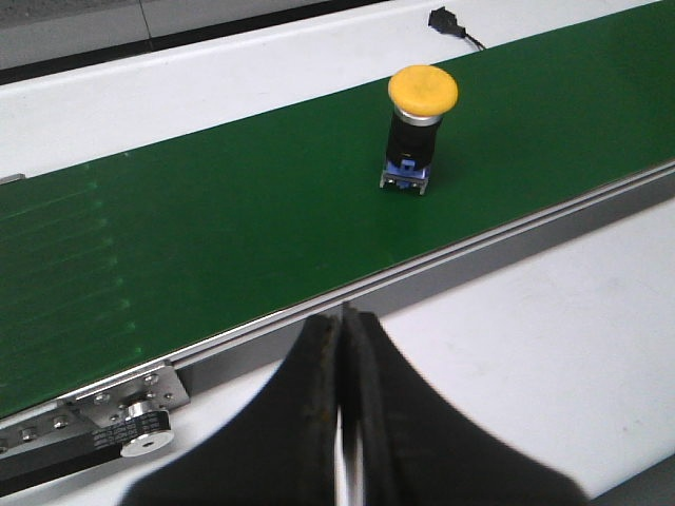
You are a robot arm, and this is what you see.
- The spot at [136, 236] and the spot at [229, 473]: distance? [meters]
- 0.27 m.
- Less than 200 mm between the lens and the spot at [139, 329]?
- No.
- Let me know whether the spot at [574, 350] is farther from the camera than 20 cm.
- Yes.
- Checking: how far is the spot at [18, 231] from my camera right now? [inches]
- 12 in.
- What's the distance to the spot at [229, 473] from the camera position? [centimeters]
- 6 cm.
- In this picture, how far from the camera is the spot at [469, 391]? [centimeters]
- 34 cm.
